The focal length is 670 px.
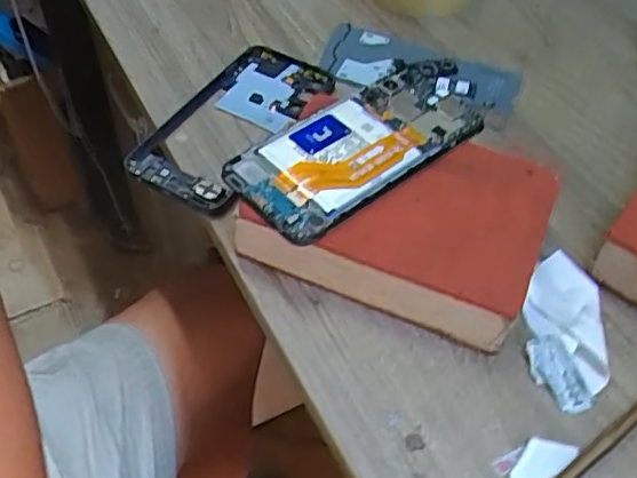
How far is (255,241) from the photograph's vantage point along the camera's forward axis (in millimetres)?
379

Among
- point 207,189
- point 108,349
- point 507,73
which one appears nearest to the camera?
point 207,189

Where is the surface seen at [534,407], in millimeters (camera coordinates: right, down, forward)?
(111, 86, 342)

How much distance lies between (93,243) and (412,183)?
104.0cm

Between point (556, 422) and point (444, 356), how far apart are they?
64mm

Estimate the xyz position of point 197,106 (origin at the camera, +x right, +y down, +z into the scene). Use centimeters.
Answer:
(-8.6, -9.4, 47.7)

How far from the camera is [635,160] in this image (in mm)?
464

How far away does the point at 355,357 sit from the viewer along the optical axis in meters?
0.359

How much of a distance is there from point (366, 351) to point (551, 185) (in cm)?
14.1

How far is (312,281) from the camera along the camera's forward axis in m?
0.380

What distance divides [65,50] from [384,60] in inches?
25.47

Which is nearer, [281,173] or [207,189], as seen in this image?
[281,173]

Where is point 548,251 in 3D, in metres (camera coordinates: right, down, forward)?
(0.138, 0.007, 0.400)

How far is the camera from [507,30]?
0.561m

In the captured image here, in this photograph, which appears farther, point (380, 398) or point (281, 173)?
point (281, 173)

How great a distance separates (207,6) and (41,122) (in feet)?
2.254

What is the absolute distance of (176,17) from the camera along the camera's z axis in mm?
559

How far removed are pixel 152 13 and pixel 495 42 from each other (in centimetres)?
29.2

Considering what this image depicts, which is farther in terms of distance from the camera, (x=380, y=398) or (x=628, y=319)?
(x=628, y=319)

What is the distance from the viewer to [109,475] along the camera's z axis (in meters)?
0.502

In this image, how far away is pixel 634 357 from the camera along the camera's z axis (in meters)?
0.359

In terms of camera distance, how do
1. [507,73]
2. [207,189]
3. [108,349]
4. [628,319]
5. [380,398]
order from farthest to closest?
[108,349] > [507,73] > [207,189] > [628,319] > [380,398]

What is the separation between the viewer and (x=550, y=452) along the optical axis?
0.327 metres
